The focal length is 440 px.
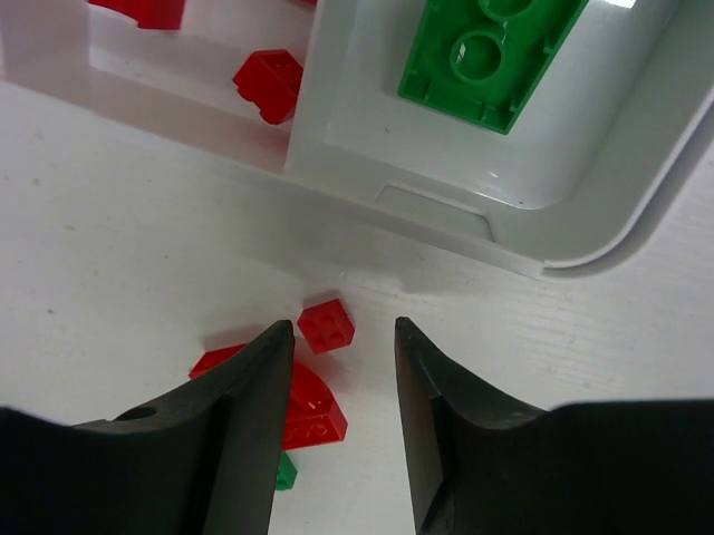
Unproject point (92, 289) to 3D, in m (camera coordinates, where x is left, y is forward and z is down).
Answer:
(0.115, 0.187, 0.008)

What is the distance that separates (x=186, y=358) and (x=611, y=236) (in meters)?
0.172

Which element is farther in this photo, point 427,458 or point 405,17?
point 405,17

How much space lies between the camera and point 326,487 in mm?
222

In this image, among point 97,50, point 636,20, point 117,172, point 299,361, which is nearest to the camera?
point 636,20

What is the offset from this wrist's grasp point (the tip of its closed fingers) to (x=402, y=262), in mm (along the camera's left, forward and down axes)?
(-20, 9, -22)

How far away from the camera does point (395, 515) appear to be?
0.223 metres

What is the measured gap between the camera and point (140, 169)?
0.517ft

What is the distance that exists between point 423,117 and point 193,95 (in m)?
0.072

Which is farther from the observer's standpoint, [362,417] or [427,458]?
[362,417]

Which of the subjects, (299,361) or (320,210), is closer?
(320,210)

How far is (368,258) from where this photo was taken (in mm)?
159

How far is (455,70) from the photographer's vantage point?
0.354 feet

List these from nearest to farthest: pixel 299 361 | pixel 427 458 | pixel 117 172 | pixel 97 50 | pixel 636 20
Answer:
pixel 427 458
pixel 636 20
pixel 97 50
pixel 117 172
pixel 299 361

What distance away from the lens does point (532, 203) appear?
0.135 meters

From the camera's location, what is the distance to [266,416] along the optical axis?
10.0 centimetres

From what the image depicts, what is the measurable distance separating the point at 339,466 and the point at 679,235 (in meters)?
0.171

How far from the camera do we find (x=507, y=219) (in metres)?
0.128

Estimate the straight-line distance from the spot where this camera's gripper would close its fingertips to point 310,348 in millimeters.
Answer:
38

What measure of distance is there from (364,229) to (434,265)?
1.10 inches

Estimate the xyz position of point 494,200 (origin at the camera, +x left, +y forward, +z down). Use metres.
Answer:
(-0.042, 0.136, -0.022)

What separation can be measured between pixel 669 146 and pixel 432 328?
0.098 metres

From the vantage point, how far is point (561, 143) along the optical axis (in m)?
0.125

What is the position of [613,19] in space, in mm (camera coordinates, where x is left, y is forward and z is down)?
(-64, 110, -64)

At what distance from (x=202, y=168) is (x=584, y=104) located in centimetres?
12.2

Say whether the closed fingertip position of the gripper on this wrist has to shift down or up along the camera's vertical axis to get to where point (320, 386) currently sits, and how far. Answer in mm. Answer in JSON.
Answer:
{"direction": "down", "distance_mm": 27}

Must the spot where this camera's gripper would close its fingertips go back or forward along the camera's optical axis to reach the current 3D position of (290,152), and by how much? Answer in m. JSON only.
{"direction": "back", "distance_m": 0.040}
